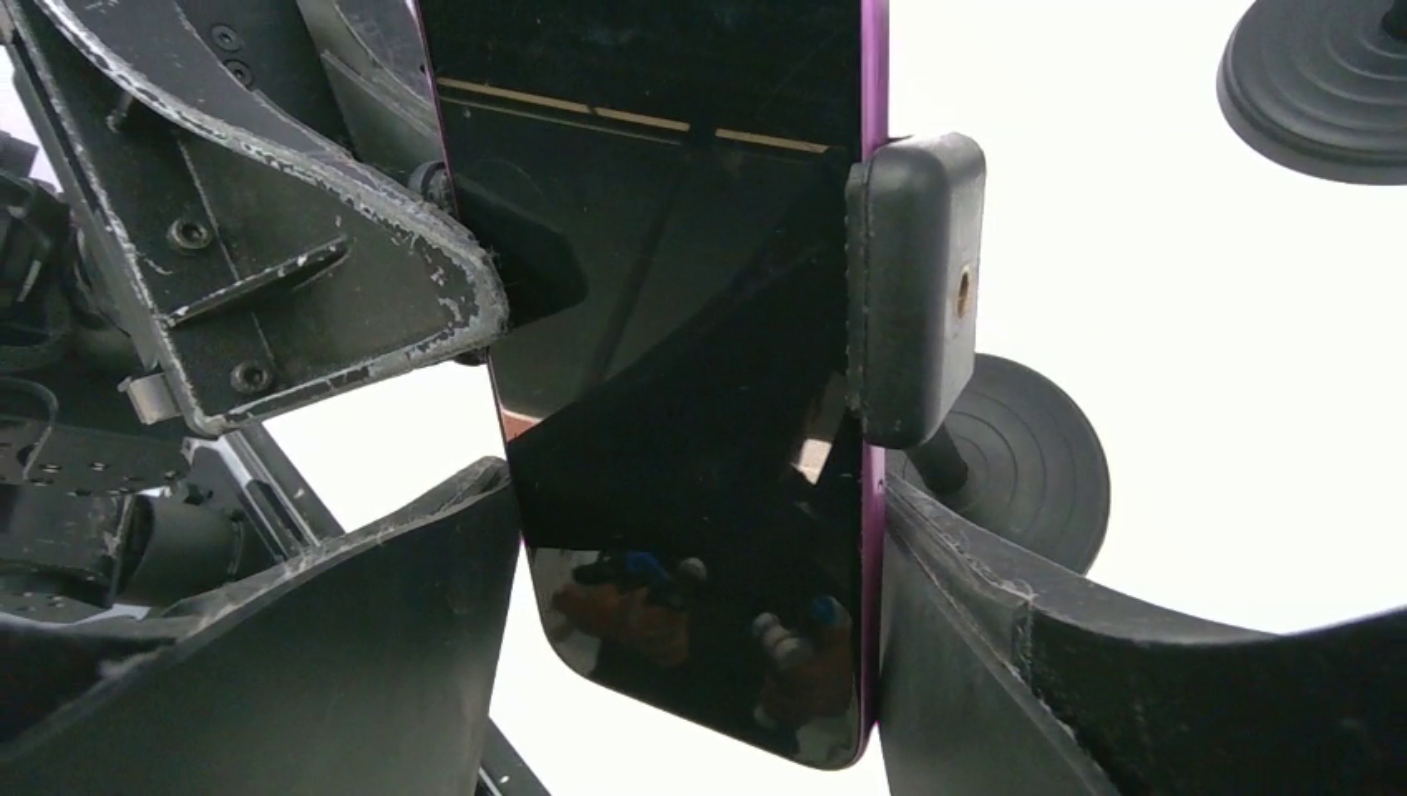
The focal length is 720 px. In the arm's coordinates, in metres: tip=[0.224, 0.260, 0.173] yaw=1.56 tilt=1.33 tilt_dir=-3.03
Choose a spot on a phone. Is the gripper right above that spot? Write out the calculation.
Phone: pixel (661, 125)
Spot straight below the gripper: (685, 482)
Offset right in the picture ≈ 0.029 m (measured parallel to the ground, though from here the point appears left of the landing spot)
Offset up in the picture ≈ 0.025 m
Picture right, in the arm's axes = (cos(yaw), sin(yaw)) = (cos(1.56), sin(1.56)) = (0.011, 1.000)
Picture up, in the arm's axes = (-sin(yaw), cos(yaw)) = (-1.000, 0.011)
Move = offset right · picture right + offset up · picture up = 0.029 · (0.011, 1.000) + 0.025 · (-1.000, 0.011) = (-0.025, 0.029) m
Target = tip + move = (0.224, 0.260) + (-0.025, 0.029) = (0.199, 0.289) m
Length of the move = √((-0.025)² + 0.029²) = 0.038 m
Lined up (within 0.02 m)? 0.038 ≥ 0.02, so no
